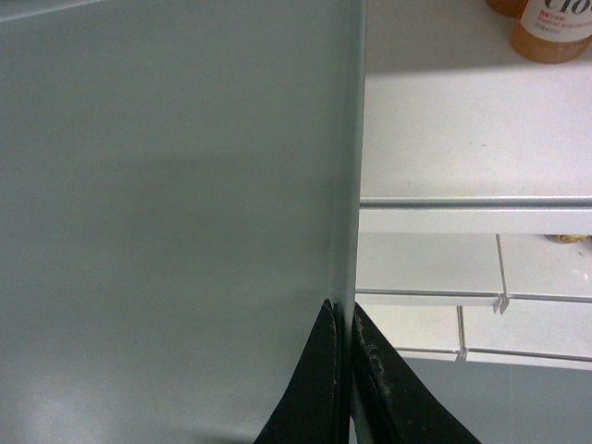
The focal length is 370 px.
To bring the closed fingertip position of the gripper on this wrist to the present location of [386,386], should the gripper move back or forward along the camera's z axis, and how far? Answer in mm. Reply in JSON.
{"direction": "back", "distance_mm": 32}

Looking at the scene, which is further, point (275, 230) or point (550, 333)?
point (550, 333)

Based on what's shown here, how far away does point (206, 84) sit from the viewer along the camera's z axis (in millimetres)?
153

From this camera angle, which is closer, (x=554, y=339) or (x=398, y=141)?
(x=398, y=141)

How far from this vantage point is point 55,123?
171 mm

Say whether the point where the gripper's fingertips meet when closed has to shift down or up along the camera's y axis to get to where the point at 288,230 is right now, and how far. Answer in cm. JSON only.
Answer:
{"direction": "up", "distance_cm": 2.2}

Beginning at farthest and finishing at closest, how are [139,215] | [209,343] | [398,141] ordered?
[398,141] > [139,215] > [209,343]

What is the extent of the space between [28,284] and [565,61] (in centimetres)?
40.8

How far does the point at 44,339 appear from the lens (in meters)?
0.128

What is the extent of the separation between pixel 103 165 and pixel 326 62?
0.327ft

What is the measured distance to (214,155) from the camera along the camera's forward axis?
0.139m

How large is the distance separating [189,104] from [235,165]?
39 millimetres

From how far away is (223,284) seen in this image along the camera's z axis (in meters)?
0.119

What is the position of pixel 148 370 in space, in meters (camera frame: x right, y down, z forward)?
(-0.047, 0.044, 0.114)

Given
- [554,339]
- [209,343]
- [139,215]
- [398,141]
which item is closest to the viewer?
[209,343]

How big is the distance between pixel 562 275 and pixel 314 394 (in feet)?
1.952

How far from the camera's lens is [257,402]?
0.337 feet

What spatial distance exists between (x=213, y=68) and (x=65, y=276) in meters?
0.100

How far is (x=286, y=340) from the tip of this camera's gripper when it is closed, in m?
0.017

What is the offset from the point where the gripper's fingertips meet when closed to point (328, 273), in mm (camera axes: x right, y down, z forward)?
(-1, -10, 8)

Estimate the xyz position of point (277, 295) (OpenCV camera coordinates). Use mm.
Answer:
(-7, 20, 112)

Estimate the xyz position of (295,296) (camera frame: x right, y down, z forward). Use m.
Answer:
(-0.002, 0.020, 0.111)

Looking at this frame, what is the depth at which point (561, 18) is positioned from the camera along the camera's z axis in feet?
0.924

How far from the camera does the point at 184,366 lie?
112 millimetres

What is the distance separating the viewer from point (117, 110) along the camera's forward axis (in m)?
0.163

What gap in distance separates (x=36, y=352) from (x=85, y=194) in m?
0.061

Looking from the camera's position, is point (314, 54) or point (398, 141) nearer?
point (314, 54)
